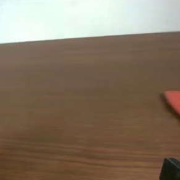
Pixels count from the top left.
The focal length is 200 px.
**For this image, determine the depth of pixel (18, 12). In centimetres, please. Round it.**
Approximately 55 centimetres

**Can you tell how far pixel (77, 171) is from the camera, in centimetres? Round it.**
Approximately 24 centimetres

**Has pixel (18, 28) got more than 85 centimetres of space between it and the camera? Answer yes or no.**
No

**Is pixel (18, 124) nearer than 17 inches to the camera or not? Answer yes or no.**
Yes

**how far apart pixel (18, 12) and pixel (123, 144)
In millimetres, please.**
Approximately 475 millimetres

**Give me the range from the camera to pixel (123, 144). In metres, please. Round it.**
Approximately 0.28 metres

